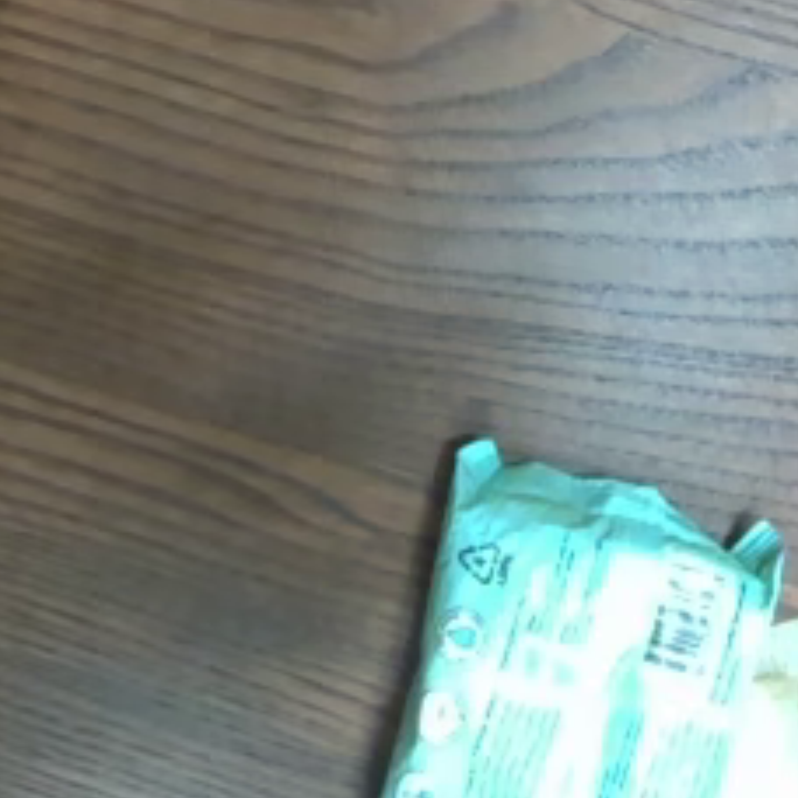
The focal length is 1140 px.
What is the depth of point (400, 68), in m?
0.28
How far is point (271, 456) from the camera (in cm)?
28.5
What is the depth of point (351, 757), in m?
0.29
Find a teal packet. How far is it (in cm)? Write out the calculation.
Pixel: (596, 621)
Edges: (422, 665), (728, 738)
Apparent span = sqrt((728 - 422)**2 + (738 - 665)**2) = 315 px
Actual span ~ 7.1 cm
Depth = focal length * actual span / apparent span = 1140 * 7.1 / 315 = 25.7 cm
